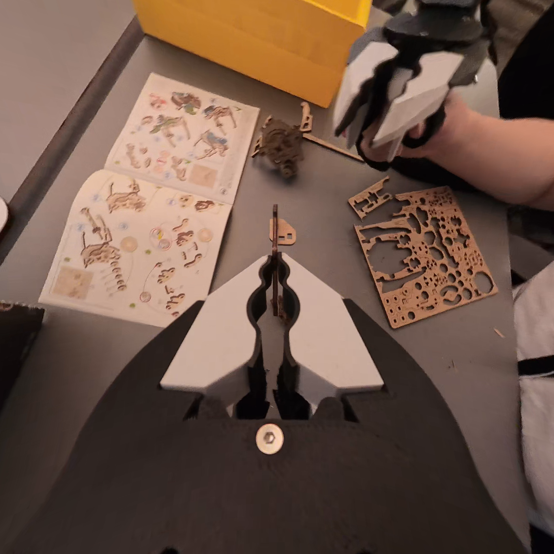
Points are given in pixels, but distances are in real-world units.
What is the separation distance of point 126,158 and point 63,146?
2.51 inches

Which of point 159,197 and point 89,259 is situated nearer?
point 89,259

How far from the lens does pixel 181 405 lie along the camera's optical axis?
0.198ft

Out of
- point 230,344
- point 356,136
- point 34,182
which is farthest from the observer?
point 34,182

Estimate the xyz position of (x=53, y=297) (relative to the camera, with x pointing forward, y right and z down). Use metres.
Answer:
(0.210, -0.202, 0.018)

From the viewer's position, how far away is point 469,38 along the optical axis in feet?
0.553

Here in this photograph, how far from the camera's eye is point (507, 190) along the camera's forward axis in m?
0.339

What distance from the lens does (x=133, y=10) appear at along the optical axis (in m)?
0.315

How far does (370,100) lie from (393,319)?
8.64 inches

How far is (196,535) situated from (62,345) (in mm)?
241

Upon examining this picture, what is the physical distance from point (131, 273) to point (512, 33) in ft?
10.493

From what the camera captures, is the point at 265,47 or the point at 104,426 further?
the point at 265,47

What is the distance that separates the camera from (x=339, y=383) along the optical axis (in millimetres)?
65

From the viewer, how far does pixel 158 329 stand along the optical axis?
0.223 metres

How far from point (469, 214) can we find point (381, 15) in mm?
407

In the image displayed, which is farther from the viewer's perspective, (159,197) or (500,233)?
(500,233)

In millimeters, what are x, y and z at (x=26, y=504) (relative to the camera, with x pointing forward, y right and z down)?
(174, -187, 170)

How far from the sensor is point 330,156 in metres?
0.321

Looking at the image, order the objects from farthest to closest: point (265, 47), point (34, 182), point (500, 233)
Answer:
point (500, 233)
point (265, 47)
point (34, 182)

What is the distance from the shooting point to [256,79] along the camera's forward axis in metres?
0.328

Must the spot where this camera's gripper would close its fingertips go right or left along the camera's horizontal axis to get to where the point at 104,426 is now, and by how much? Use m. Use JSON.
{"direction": "left", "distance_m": 0.041}

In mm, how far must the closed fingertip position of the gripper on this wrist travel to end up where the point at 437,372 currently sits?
255

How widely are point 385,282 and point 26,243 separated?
37.8 centimetres

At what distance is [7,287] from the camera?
0.677 feet

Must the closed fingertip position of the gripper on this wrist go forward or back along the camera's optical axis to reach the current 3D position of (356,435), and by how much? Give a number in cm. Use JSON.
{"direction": "back", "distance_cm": 10.2}

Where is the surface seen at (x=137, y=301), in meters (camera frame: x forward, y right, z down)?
(0.222, -0.133, 0.023)

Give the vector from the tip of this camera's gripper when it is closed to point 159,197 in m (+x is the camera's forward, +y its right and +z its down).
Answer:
(0.089, -0.121, -0.068)
